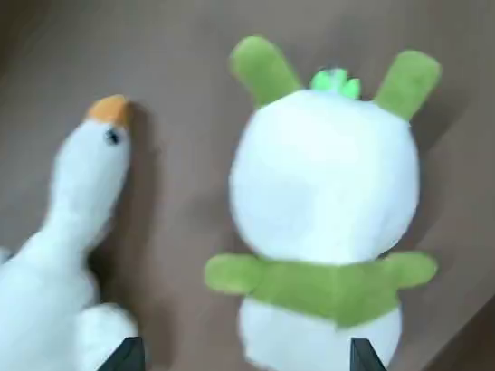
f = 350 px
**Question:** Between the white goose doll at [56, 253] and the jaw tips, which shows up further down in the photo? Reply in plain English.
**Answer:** In the photo, the jaw tips appear further down.

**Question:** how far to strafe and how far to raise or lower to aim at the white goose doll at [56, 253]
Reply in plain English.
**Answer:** Move the gripper 5.5in to the left and 0.8in up.

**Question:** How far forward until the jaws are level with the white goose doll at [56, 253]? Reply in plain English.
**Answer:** Around 3.5in forward.

